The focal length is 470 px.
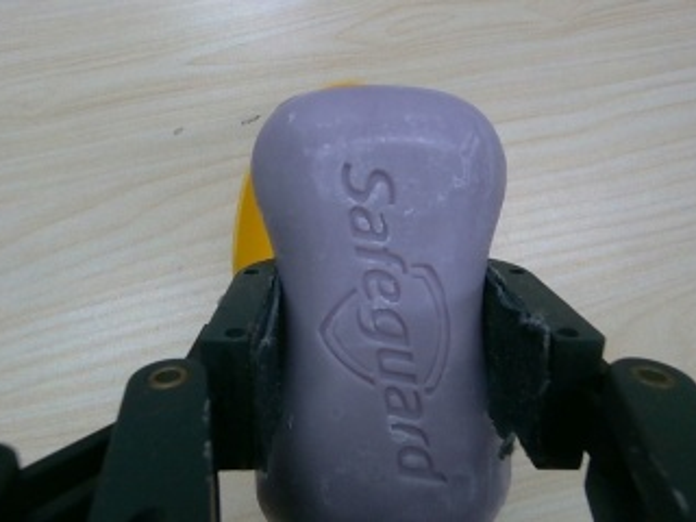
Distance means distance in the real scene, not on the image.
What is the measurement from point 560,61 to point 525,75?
0.81 inches

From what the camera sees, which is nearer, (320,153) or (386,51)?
(320,153)

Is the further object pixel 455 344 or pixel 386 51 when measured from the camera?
pixel 386 51

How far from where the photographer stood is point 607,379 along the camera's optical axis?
68mm

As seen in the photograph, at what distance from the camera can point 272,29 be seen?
0.227 meters

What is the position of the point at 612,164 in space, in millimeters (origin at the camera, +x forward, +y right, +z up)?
(219, 122, 45)

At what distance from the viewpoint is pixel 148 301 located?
0.611 feet

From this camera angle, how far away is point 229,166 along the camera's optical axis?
8.07 inches

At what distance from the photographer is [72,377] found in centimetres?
17.6

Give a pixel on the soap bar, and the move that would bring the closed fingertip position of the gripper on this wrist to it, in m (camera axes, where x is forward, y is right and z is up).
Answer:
(381, 283), offset (-0.031, -0.003, 0.003)

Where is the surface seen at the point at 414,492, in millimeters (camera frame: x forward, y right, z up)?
(80, 11, -39)

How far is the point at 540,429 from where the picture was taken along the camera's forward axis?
0.072m

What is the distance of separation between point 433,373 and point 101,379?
14.6 cm

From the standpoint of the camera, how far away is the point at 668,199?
215 mm

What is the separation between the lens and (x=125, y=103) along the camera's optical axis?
8.26 inches

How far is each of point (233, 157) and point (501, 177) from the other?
0.477 ft

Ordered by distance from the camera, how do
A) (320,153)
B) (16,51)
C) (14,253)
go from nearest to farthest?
(320,153) → (14,253) → (16,51)
